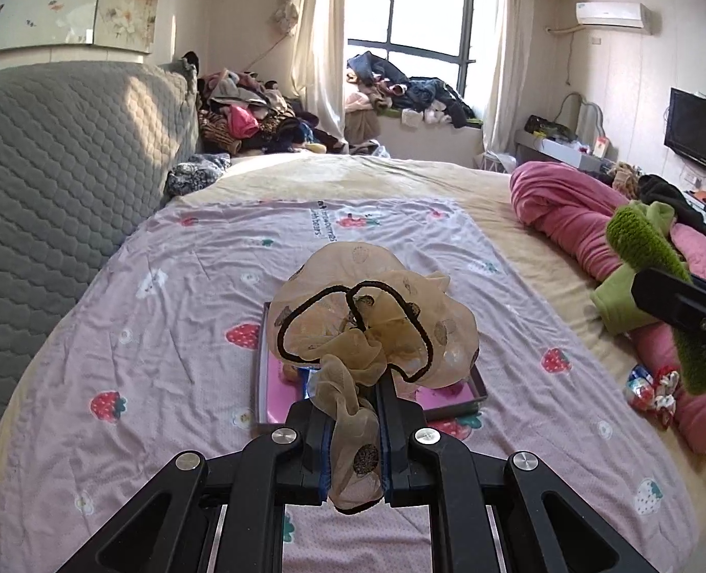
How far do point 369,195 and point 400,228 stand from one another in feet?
0.996

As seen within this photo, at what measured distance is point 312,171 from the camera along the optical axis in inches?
52.05

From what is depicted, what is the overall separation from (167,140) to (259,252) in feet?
2.812

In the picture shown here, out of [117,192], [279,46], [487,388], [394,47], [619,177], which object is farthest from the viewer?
[394,47]

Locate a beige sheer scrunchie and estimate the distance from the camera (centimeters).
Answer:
(374, 321), 10.5 centimeters

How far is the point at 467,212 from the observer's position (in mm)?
1027

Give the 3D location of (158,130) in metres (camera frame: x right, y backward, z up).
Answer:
(-0.778, -0.979, 0.626)

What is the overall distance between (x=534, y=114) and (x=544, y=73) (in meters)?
0.498

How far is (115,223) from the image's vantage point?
728mm

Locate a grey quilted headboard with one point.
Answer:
[30, 208]

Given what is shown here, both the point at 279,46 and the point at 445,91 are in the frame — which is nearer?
the point at 279,46

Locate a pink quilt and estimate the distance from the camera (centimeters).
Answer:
(569, 219), 77.5 centimeters

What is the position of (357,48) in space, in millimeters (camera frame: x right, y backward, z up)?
(29, -2624, 2495)

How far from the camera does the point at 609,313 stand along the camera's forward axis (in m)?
0.508

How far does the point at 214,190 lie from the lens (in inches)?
42.32

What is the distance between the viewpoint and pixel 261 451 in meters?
0.073

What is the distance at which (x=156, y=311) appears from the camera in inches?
19.73

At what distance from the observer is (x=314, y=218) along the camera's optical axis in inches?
33.31

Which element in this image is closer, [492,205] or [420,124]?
[492,205]

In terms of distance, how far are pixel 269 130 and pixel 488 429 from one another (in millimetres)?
1837
